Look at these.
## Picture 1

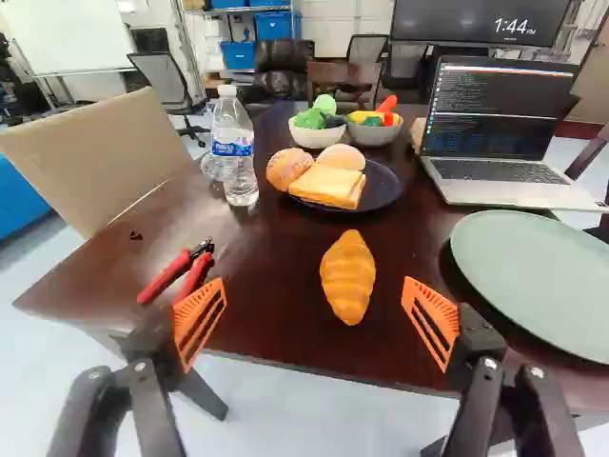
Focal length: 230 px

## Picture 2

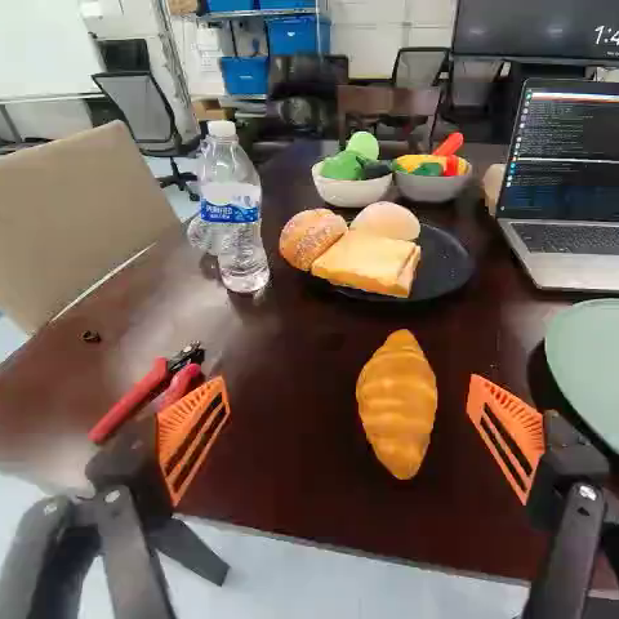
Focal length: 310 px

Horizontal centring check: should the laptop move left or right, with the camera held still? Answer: Left
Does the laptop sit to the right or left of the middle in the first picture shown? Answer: Right
